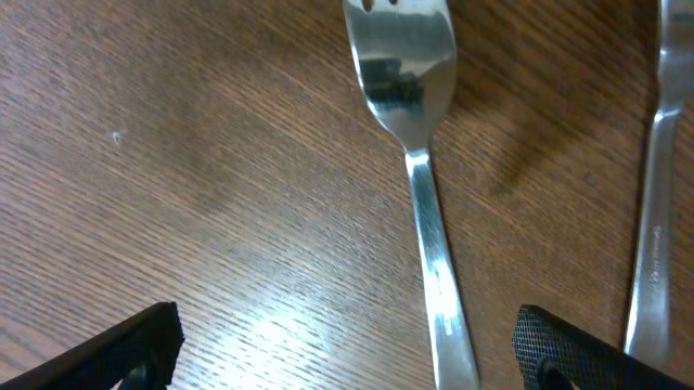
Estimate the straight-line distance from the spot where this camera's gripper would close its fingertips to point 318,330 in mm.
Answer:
47

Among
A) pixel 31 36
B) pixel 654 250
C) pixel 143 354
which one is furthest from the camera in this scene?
pixel 654 250

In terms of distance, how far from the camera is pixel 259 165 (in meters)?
0.116

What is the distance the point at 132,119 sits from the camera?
4.29 inches

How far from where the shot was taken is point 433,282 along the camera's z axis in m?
0.132

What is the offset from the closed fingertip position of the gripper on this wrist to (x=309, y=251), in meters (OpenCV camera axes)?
(-0.012, -0.014, 0.031)

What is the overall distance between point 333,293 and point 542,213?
82mm

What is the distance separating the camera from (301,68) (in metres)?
0.107

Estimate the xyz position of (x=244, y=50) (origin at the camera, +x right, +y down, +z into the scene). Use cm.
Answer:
(-3.0, -4.3, 10.5)

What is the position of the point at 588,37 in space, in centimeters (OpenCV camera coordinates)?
(7.6, -4.9, 10.9)

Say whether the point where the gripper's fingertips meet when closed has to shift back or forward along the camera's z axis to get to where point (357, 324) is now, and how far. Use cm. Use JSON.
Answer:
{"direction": "forward", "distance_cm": 4.2}

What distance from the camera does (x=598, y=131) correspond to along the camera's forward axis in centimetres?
11.8

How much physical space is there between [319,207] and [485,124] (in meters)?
0.062

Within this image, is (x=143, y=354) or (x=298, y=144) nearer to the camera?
(x=143, y=354)

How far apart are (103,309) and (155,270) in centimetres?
2.7

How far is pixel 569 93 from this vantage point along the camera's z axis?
0.113 metres

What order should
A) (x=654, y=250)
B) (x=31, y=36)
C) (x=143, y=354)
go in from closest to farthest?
1. (x=143, y=354)
2. (x=31, y=36)
3. (x=654, y=250)

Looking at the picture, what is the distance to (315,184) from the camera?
0.388 ft

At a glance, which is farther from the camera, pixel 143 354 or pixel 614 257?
pixel 614 257

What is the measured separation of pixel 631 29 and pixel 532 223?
0.224ft

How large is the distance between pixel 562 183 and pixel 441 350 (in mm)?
79

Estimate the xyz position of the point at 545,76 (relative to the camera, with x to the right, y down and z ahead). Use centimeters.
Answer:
(6.4, -3.7, 11.1)

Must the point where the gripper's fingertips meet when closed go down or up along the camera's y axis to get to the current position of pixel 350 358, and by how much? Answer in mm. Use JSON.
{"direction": "down", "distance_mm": 32}

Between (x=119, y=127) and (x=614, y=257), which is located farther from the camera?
(x=614, y=257)

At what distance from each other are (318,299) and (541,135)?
9.8 centimetres

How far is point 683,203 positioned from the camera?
0.129 metres

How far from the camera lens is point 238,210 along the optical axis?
120mm
